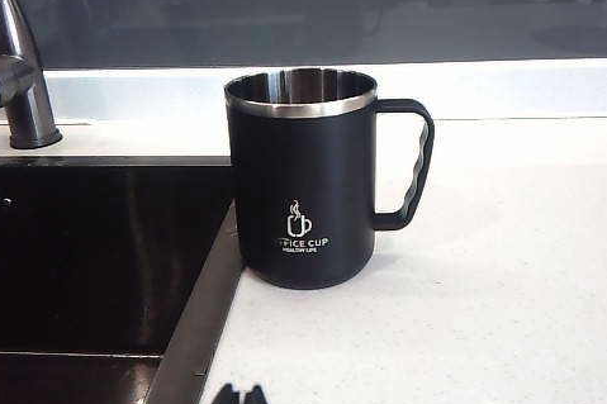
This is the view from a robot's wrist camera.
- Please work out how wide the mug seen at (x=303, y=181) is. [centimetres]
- I'd say 11.1 centimetres.
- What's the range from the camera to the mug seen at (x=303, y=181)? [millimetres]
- Somewhere near 296 millimetres.
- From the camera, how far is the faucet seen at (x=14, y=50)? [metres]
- The camera is 0.537 metres from the faucet seen at (x=14, y=50).
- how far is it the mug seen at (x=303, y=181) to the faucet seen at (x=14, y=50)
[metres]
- My estimate is 0.379 metres.
